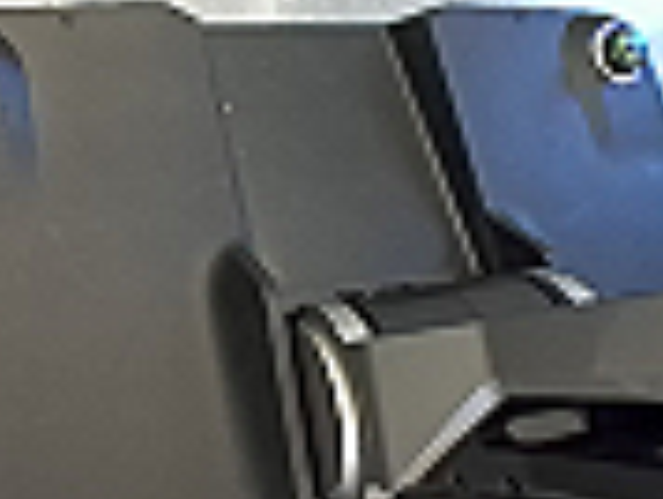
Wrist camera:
I'm trying to figure out how much farther back the spot at [584, 55] is than the spot at [443, 435]. Any idea?

Roughly 0.297 metres

Let me know whether the spot at [316, 227] is farther from the camera than 1 metre. True or false?

False

What depth would a depth sensor at the camera report for the spot at [93, 443]?

Roughly 0.382 metres

I'd like the distance from the camera to the spot at [338, 420].

Roughly 0.358 metres

Estimate the camera's range to the spot at [271, 323].

Roughly 0.393 metres

